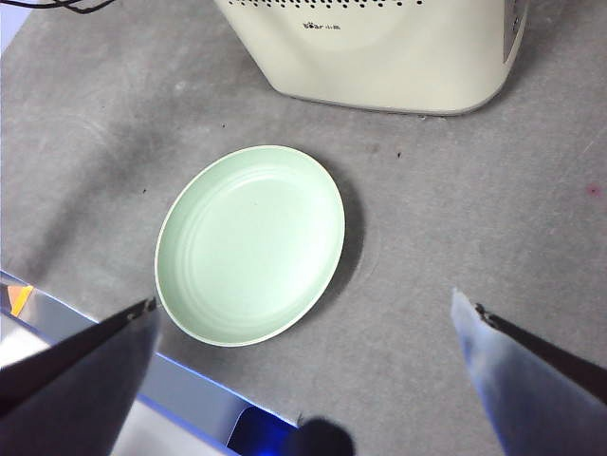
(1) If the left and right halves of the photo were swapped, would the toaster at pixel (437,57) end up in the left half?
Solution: yes
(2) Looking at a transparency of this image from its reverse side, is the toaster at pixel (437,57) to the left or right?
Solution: left
